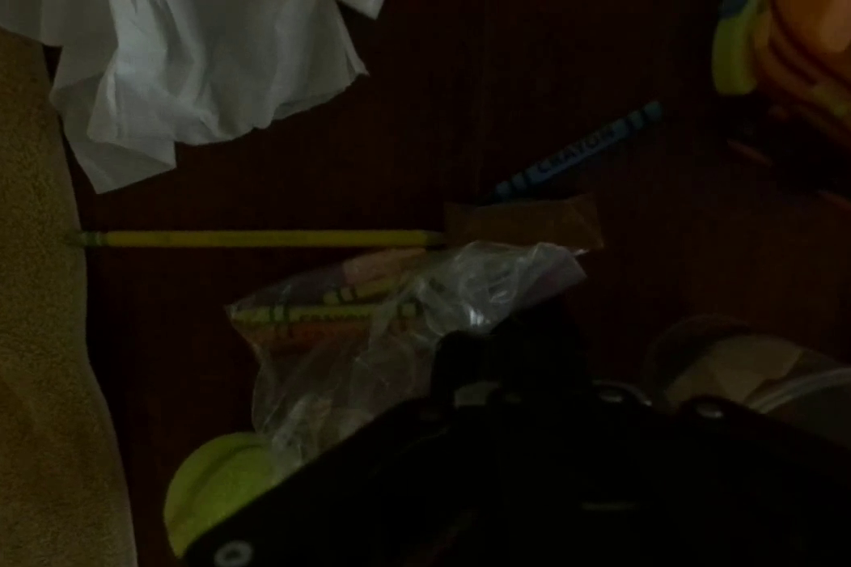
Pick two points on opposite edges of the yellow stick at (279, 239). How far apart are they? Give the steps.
Physical size ≈ 16.4 cm
Opposite edges: (78, 239), (442, 239)
Size in the image = 442 - 78 = 364 px
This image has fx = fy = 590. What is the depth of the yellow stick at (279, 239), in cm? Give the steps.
Depth = focal length * physical size / size in the image = 590 * 16.4 / 364 = 26.6 cm
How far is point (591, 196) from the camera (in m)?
0.254
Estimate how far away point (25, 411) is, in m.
0.294
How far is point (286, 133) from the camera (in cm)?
25.4
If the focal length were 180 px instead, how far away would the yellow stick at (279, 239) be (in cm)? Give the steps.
Depth = focal length * physical size / size in the image = 180 * 16.4 / 364 = 8.1 cm
